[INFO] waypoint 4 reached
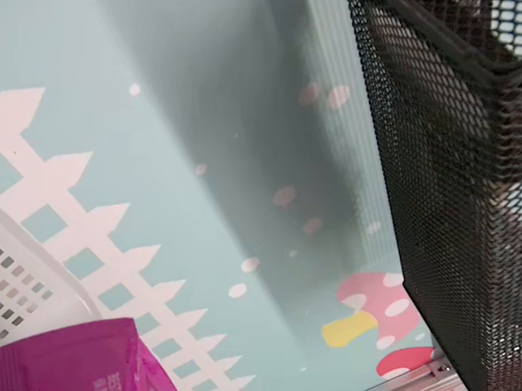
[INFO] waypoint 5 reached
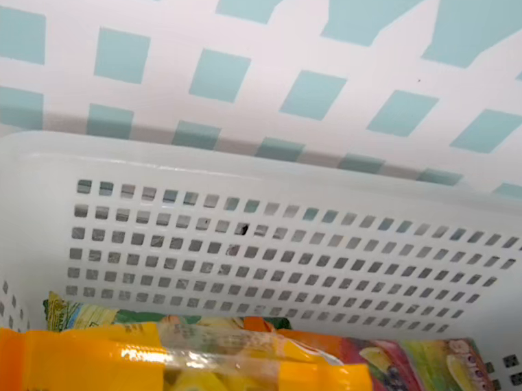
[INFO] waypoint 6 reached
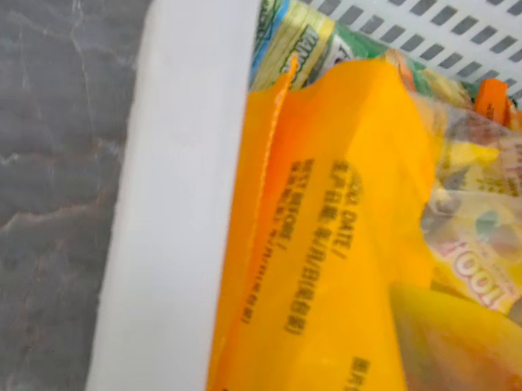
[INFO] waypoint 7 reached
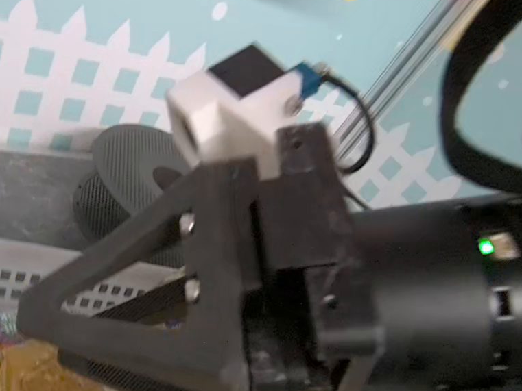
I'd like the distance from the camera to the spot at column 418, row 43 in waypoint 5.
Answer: 310 millimetres
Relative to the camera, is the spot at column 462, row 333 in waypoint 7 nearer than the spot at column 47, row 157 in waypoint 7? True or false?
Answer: true
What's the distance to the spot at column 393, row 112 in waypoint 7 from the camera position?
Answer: 938 millimetres
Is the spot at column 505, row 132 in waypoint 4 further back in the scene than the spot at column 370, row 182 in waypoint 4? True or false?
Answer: false
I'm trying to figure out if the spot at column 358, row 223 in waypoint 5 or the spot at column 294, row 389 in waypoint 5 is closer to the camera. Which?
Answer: the spot at column 294, row 389 in waypoint 5
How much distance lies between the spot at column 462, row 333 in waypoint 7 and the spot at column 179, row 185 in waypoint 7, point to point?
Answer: 86 millimetres
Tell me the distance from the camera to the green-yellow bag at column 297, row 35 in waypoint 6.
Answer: 201 millimetres
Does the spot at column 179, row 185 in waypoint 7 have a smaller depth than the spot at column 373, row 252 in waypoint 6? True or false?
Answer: false
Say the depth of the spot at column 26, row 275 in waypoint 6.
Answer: 144 millimetres
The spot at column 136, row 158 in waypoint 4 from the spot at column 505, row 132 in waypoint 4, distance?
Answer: 234 millimetres
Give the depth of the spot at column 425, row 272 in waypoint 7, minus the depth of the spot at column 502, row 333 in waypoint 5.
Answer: -198 millimetres
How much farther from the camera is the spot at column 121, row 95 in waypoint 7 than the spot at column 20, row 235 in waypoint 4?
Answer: 346 millimetres
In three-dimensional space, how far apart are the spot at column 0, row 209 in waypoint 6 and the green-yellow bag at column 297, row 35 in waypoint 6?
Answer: 129 millimetres
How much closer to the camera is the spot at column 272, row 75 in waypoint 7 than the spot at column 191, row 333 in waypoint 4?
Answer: 333 millimetres
